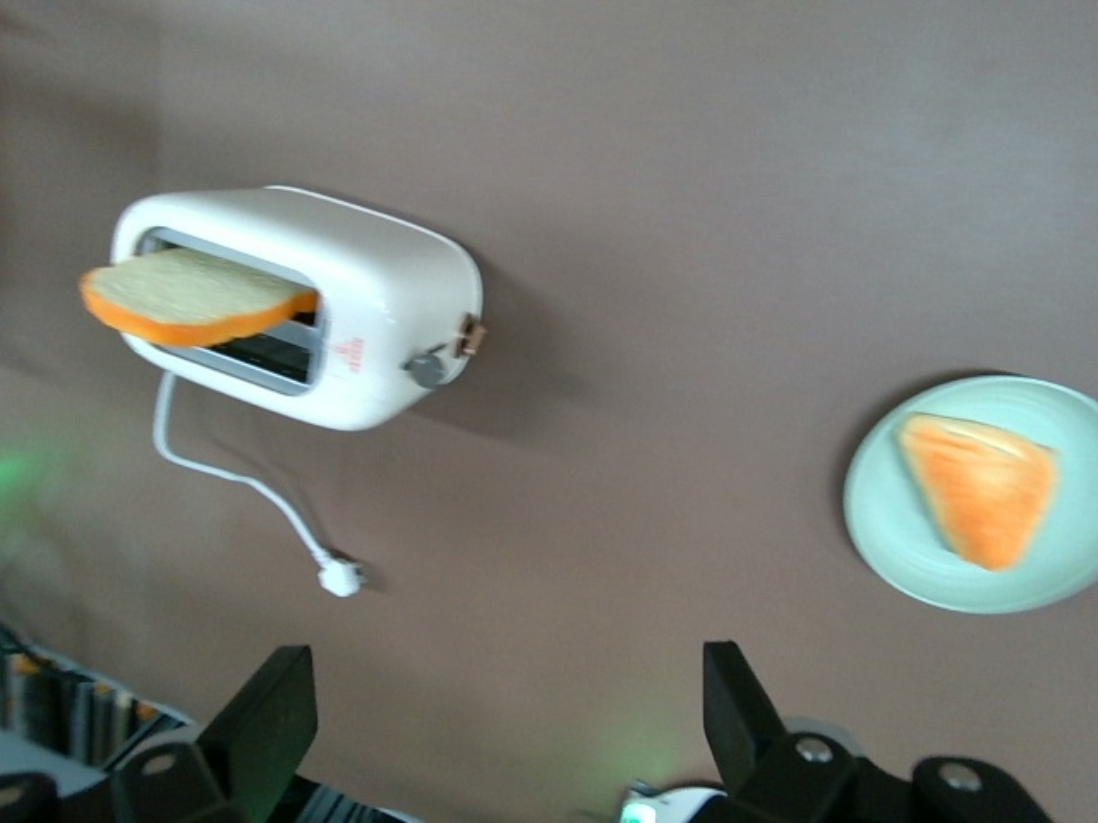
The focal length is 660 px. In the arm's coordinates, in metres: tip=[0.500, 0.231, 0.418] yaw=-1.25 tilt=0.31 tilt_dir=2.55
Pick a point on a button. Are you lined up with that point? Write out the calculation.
Button: at (426, 366)
Where the gripper would land: (669, 322)
Offset right in the image ≈ -0.149 m
Offset up in the image ≈ -0.006 m
Image right, in the arm's axes = (cos(yaw), sin(yaw)) = (cos(-1.25), sin(-1.25)) = (0.315, -0.949)
Image up, in the arm's axes = (-sin(yaw), cos(yaw)) = (0.949, 0.315)
Move = offset right × image right + offset up × image up = -0.149 × (0.315, -0.949) + (-0.006) × (0.949, 0.315) = (-0.053, 0.140) m
Goal = tip + move = (0.500, 0.231) + (-0.053, 0.140) = (0.447, 0.371) m
Length of the move = √((-0.053)² + 0.140²) = 0.150 m
Lined up (within 0.02 m)? 0.150 ≥ 0.02, so no
